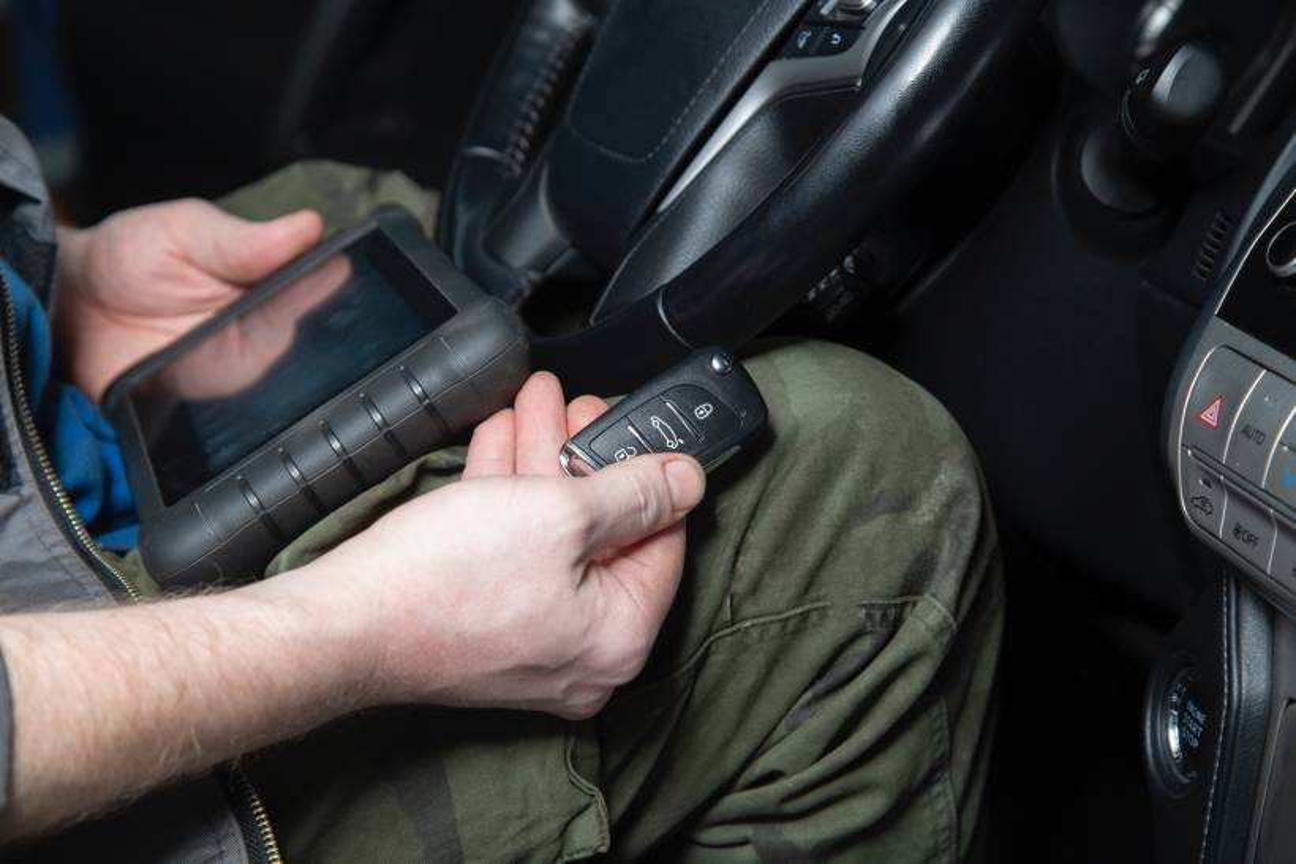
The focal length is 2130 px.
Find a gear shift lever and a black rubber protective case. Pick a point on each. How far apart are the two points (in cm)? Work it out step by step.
Gear shift lever: at (1154, 130), depth ≈ 85.7 cm
Black rubber protective case: at (332, 428), depth ≈ 81.9 cm
Difference across the image ≈ 34.6 cm
Depth difference = 85.7 − 81.9 = 3.8 cm
Distance = √(difference across the image² + depth difference²) = √(34.6² + 3.8²) = 34.8 cm
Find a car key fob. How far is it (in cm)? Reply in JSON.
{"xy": [675, 417], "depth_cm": 80.7}
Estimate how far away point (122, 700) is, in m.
0.691
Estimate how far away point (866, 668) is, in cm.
84.0
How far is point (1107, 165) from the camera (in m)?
0.938
